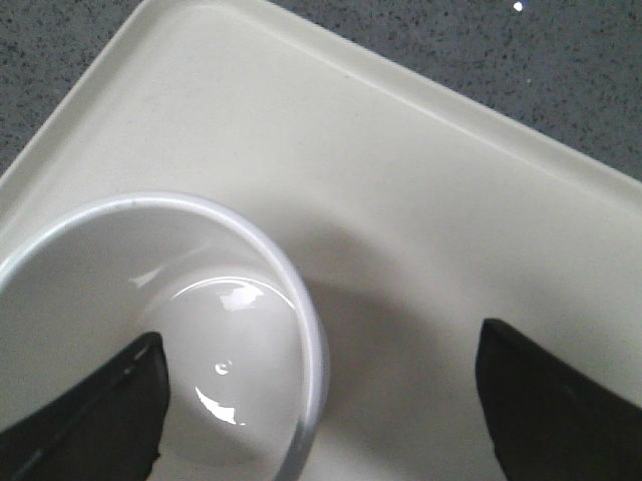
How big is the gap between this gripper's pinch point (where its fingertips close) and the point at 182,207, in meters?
0.057

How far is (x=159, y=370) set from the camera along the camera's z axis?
11.0 centimetres

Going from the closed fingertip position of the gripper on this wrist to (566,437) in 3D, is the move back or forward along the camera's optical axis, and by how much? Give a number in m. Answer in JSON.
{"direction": "back", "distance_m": 0.036}

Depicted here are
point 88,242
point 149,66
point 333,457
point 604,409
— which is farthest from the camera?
point 149,66

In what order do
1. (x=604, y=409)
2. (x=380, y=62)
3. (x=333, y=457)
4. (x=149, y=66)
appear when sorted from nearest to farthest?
(x=604, y=409) → (x=333, y=457) → (x=380, y=62) → (x=149, y=66)

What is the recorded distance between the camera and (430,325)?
20.3cm

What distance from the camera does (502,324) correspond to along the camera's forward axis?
0.374 ft

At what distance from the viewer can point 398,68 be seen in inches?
8.80

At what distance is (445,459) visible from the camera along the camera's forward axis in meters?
0.190

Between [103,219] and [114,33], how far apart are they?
16.0 centimetres

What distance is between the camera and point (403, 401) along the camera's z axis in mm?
197

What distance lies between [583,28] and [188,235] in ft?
0.676

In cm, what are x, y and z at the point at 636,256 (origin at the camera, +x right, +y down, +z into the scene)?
(13.0, 1.1, 20.3)

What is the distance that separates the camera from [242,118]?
9.23 inches

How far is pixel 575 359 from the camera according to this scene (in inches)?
7.70

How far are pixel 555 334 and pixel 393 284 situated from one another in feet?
0.217

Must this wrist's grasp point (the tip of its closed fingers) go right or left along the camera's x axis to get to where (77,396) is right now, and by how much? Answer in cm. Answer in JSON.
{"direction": "left", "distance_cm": 4.4}

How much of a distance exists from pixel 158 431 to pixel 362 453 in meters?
0.107

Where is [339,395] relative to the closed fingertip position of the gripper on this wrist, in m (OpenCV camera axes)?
(0.006, 0.035, 0.083)

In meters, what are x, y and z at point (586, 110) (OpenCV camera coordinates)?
(0.120, -0.053, 0.223)

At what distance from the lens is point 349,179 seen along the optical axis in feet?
0.729

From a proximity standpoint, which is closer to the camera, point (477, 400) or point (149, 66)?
point (477, 400)

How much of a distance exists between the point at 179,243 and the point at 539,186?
0.496 ft

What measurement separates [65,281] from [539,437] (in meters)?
0.131

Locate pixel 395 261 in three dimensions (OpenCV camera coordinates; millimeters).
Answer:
(33, 14, 211)

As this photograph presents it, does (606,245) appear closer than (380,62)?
Yes

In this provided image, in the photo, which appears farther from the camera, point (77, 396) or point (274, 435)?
point (274, 435)
